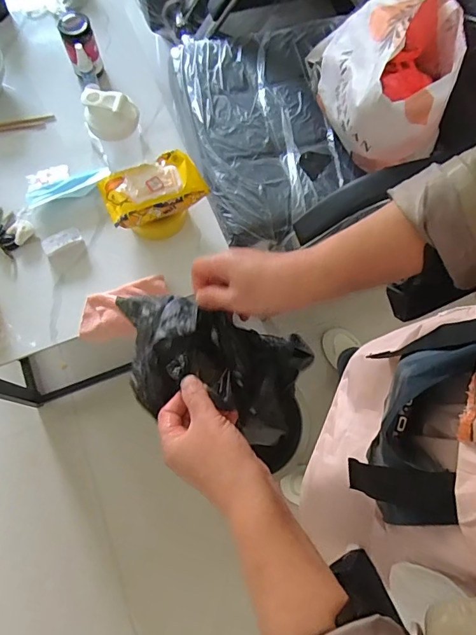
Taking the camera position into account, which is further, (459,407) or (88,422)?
(88,422)

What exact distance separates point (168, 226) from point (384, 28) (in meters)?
0.542

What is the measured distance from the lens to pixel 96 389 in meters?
1.254

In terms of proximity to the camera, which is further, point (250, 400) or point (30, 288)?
point (30, 288)

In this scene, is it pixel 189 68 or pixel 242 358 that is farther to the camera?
pixel 189 68

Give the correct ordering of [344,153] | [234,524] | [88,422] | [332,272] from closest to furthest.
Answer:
[234,524], [332,272], [344,153], [88,422]

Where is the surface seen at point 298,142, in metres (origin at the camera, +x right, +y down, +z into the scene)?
(0.136, -0.396, 0.996)

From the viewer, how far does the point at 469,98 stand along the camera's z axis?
89.1 centimetres

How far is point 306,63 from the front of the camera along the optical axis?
1033 millimetres

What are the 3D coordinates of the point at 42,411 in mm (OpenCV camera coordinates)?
(-538, 259, 1217)

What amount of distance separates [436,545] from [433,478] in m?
0.051

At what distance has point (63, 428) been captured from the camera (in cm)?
124.4

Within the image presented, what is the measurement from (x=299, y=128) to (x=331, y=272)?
78.2 cm

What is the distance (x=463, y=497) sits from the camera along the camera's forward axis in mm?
280

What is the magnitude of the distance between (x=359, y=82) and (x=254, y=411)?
697 millimetres

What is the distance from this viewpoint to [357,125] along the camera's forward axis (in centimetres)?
82.2

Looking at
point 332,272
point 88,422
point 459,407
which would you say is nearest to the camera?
point 332,272

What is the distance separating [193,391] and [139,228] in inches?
22.05

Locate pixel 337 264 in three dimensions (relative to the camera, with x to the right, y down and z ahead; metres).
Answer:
(0.075, -0.040, 0.333)

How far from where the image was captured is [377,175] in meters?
0.804

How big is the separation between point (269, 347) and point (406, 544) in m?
0.203

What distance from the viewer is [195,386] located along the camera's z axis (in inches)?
14.54

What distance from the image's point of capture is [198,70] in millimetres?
1030
